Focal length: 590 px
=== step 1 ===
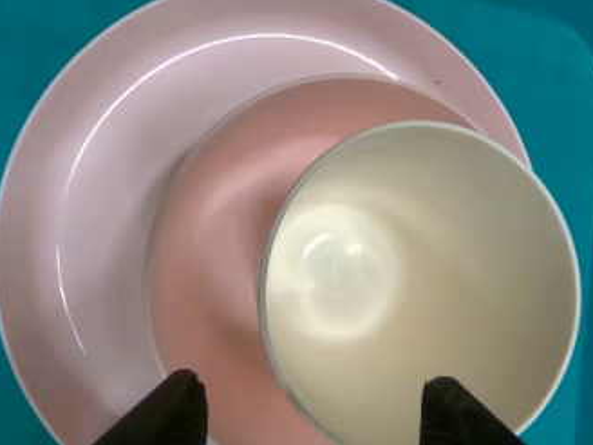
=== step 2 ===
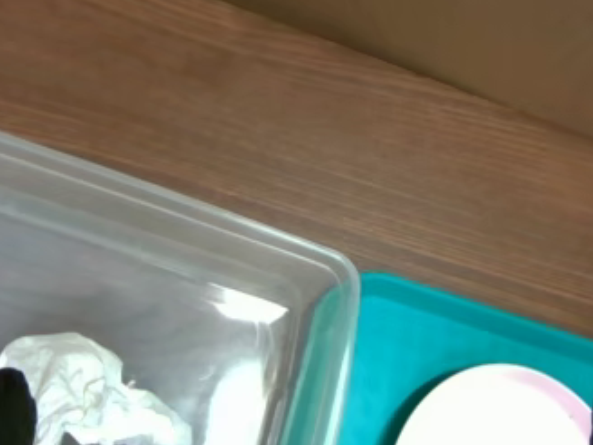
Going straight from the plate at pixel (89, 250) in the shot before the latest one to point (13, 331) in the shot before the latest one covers 3.3 cm.
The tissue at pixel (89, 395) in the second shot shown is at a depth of 32.4 cm.
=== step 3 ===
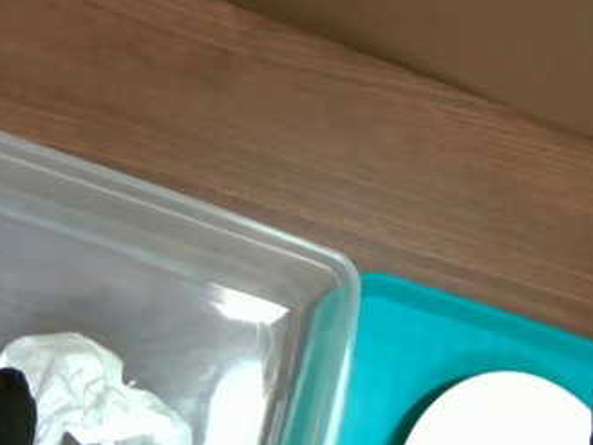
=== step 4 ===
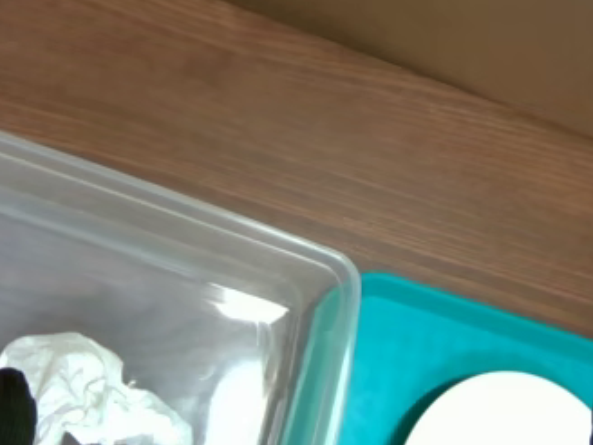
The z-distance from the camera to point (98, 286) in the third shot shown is 38.6 cm.
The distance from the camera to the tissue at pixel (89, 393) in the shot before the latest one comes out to 32.4 cm.
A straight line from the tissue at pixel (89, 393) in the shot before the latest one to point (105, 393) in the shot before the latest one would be 0.9 cm long.
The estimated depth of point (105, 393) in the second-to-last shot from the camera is 32.9 cm.
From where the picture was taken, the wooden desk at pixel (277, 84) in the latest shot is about 47.6 cm away.
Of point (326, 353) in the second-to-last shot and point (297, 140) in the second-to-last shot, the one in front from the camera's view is point (326, 353) in the second-to-last shot.
